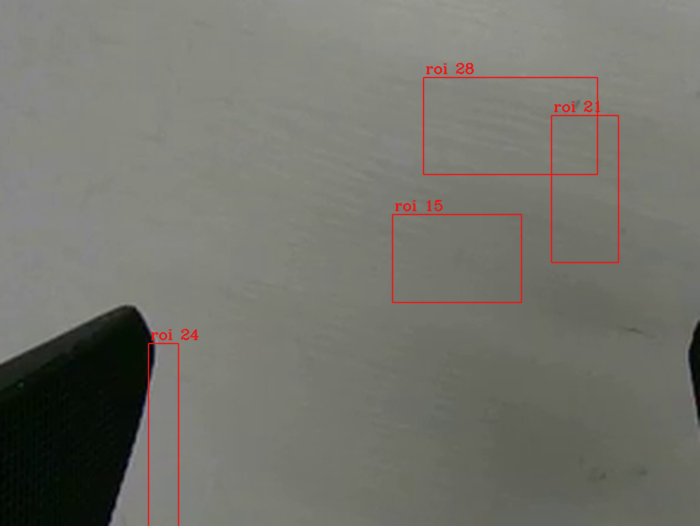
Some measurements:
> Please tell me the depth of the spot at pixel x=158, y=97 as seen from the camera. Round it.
0.32 m
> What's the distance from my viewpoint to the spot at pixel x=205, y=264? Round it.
0.33 m
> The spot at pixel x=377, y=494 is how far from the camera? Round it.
0.34 m
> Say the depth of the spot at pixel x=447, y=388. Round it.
0.32 m
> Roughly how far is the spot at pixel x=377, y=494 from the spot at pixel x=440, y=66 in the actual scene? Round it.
0.16 m
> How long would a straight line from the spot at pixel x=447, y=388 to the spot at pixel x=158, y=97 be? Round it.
0.14 m
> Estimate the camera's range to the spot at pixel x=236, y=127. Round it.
0.32 m
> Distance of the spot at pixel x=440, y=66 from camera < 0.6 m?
yes
